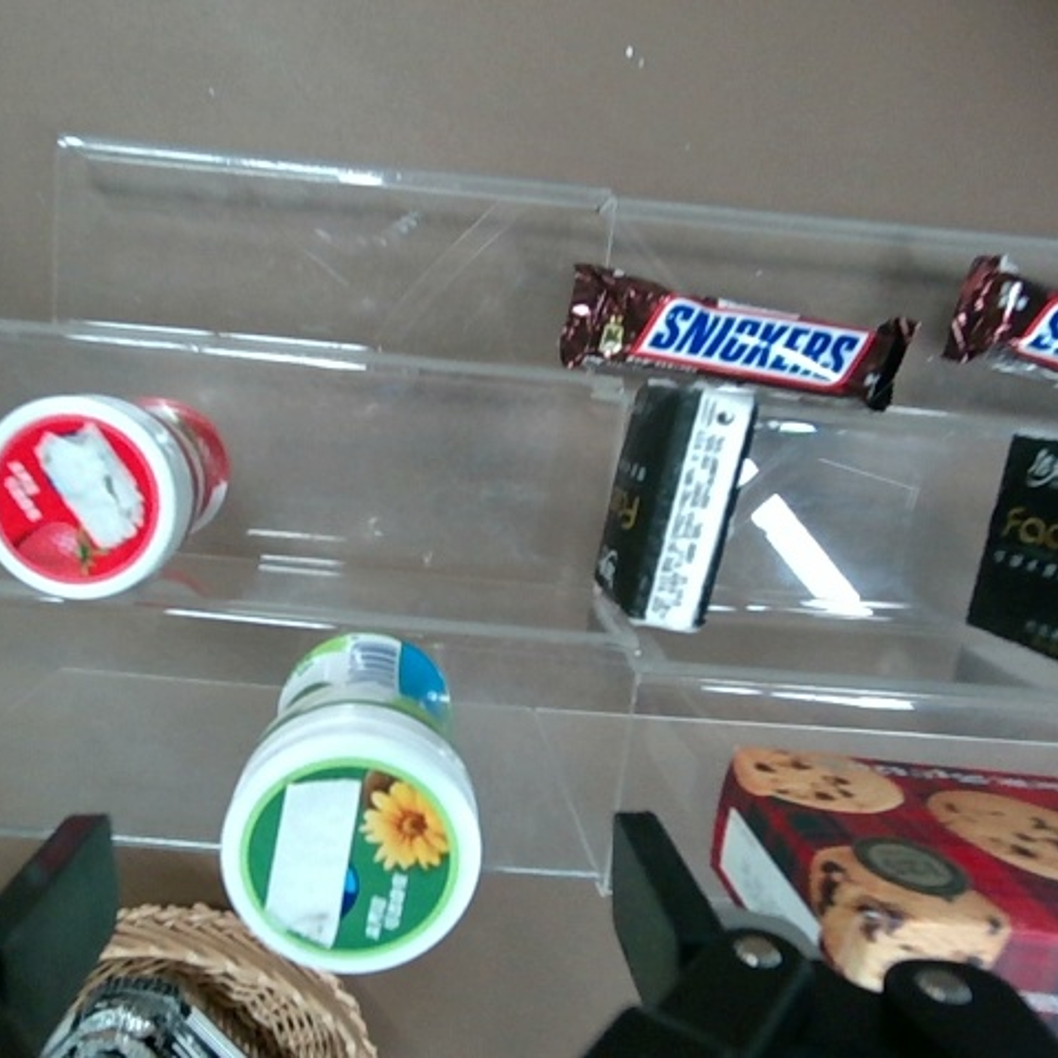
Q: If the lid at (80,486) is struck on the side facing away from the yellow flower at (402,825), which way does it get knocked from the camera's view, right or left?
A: right
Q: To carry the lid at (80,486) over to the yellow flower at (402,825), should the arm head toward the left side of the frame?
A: no
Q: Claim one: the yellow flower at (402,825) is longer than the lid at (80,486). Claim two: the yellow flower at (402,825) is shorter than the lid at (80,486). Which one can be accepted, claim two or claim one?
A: claim two
